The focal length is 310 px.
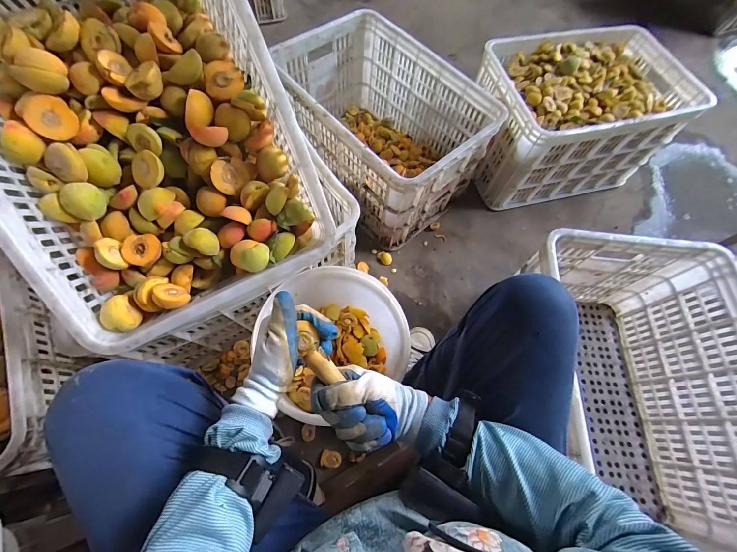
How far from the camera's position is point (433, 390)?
0.50 meters

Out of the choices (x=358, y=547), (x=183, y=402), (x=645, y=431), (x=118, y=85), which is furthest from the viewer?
(x=645, y=431)

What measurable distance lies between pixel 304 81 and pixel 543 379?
35.79 inches

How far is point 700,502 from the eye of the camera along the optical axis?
0.60 m

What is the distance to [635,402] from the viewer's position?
750 millimetres

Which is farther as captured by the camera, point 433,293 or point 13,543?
point 433,293

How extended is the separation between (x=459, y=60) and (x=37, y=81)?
124.4 cm

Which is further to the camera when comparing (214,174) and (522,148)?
(522,148)

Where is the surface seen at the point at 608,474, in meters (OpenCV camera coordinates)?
(0.520, 0.431, 0.681)

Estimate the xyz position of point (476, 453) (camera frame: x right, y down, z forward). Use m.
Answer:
(0.111, 0.182, 0.323)

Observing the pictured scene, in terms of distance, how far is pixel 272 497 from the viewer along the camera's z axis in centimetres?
32.7

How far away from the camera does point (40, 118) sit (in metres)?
0.40

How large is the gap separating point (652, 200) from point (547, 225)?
41.2cm

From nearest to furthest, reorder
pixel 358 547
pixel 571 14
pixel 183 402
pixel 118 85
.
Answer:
pixel 358 547 → pixel 183 402 → pixel 118 85 → pixel 571 14

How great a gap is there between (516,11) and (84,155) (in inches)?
76.23

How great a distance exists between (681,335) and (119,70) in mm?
1129

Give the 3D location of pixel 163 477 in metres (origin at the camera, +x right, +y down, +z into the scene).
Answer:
(-0.206, 0.202, 0.316)

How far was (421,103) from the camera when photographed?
88.7 centimetres

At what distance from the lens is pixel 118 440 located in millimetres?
314

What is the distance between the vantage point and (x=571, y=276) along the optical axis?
28.87 inches

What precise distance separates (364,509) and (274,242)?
357 mm

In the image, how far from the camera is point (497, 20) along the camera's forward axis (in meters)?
1.66
